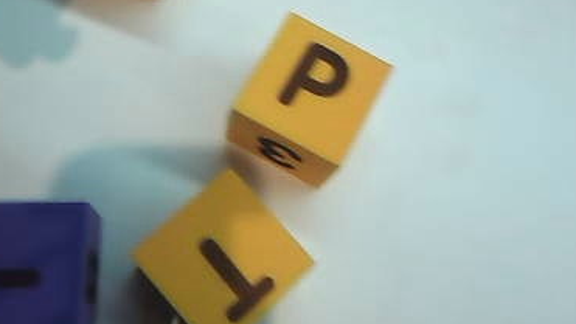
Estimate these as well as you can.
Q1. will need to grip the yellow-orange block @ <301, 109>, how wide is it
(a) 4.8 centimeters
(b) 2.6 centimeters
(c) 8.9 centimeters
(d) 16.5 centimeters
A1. a

